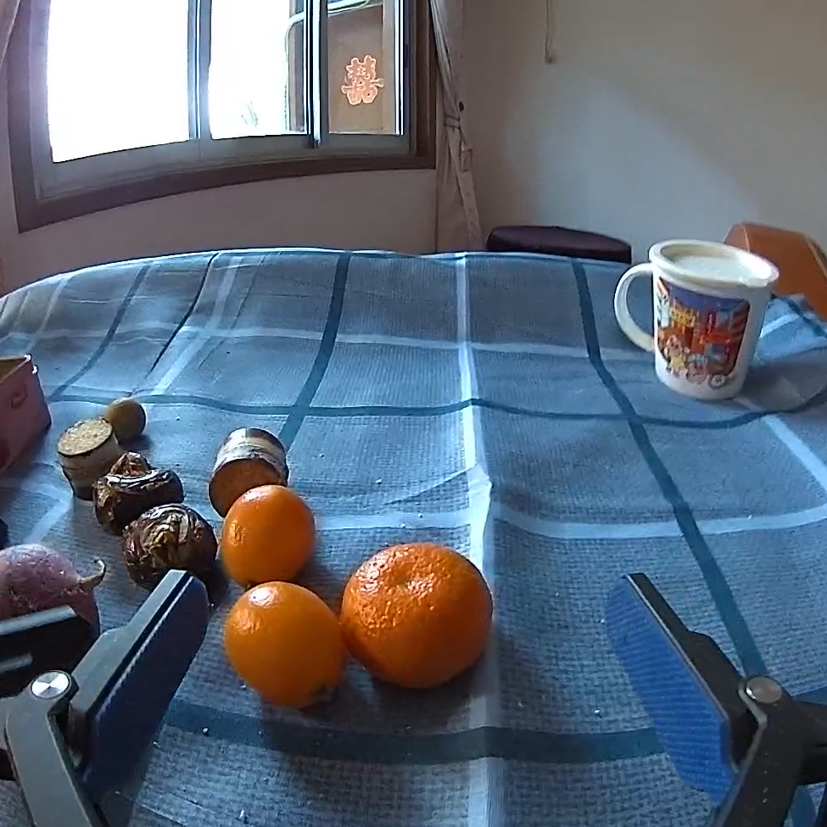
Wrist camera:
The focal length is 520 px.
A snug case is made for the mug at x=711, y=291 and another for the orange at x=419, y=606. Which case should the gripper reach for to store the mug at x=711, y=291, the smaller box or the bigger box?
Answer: The bigger box
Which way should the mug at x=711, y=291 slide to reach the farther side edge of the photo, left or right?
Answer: Left
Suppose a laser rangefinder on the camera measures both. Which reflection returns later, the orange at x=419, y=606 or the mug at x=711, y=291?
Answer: The mug
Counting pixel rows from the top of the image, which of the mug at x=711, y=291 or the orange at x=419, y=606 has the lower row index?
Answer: The mug
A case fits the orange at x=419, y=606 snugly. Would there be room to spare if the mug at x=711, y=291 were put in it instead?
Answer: No
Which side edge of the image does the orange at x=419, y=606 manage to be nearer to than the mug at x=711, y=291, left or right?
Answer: Left
